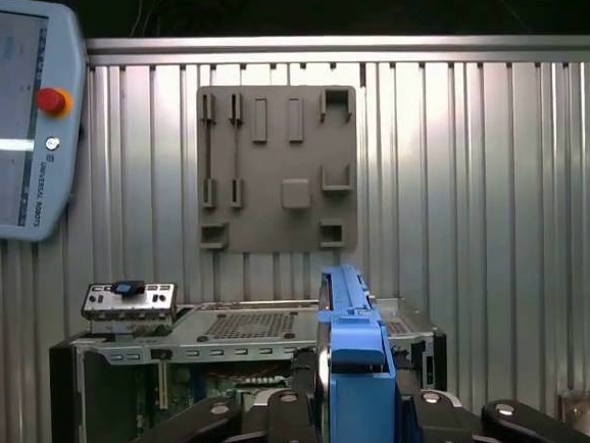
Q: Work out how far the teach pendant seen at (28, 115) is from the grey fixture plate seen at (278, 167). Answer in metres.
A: About 0.32 m apart.
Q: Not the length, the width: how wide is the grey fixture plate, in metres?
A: 0.20 m, roughly.
